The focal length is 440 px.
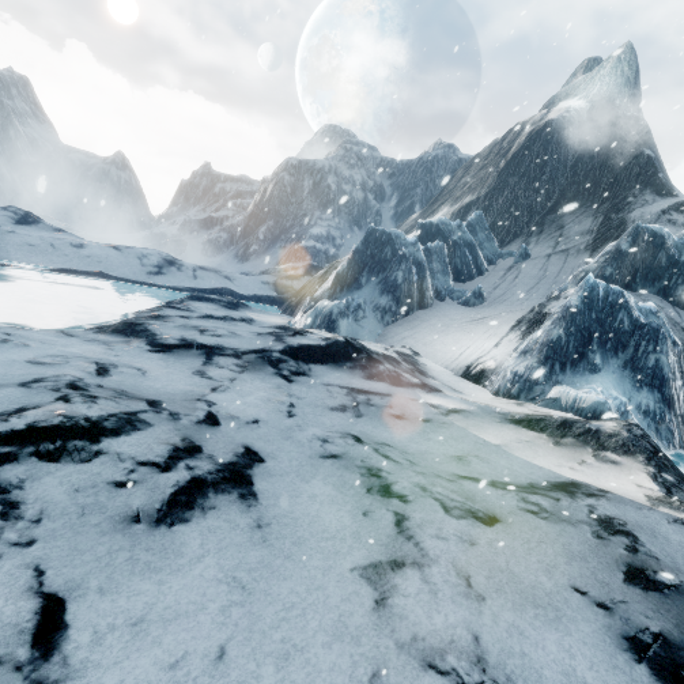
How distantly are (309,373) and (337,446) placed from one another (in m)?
4.95

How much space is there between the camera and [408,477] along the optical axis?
7.97 metres

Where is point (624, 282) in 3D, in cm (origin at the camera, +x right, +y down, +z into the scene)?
(1623, -348, 2486)

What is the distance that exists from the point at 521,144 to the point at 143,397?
1767 inches

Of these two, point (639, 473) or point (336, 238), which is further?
point (336, 238)

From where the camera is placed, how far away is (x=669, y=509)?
26.2ft

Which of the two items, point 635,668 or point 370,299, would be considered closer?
point 635,668

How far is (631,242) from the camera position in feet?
82.1

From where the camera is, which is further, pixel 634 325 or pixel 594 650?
pixel 634 325

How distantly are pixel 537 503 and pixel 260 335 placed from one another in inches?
457

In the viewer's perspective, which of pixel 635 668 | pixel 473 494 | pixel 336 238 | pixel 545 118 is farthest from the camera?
pixel 336 238

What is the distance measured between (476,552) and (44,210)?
9510 centimetres

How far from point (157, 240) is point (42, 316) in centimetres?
6370

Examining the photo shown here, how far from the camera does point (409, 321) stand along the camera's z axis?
26.3m

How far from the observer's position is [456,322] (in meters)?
25.9

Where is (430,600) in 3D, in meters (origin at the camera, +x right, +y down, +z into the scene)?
(1.00, 2.92, 5.04)

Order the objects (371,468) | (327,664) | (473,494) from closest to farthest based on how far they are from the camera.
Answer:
(327,664), (473,494), (371,468)

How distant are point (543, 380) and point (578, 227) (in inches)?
941

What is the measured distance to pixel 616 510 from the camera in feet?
25.1

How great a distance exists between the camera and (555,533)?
6875mm

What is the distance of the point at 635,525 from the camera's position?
7.20 meters

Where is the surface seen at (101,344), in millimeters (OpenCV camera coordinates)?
(-7195, 57, 13018)

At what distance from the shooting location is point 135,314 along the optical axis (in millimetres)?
21154
